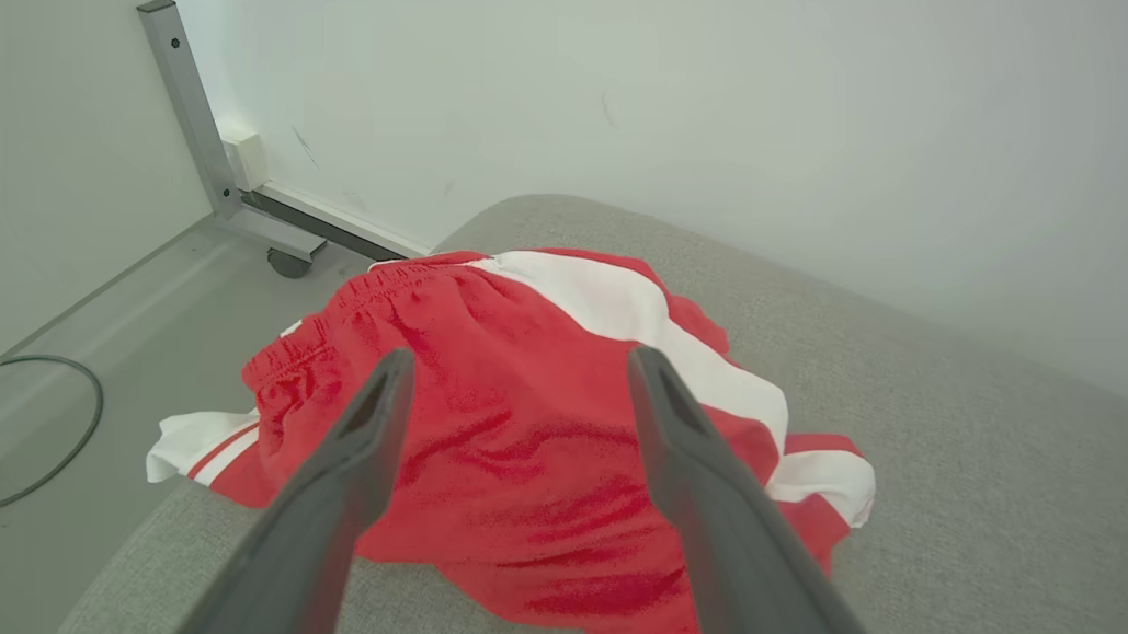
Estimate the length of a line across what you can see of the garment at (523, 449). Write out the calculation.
True size: about 16.1 cm
Edges: (463, 589), (607, 255)
Size in the image = sqrt((607 - 463)^2 + (589 - 255)^2) = 364 px
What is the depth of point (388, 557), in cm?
21.2
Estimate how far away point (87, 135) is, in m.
0.608
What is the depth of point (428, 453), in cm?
21.0
